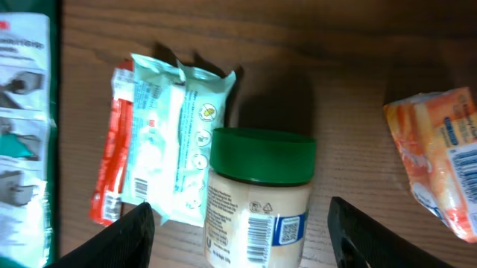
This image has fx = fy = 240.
Q: Output the position of the orange packet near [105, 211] minus the position of the fingertips, along camera axes x right, y down, z forward, in centimeters.
A: (-11.9, 3.7, 12.3)
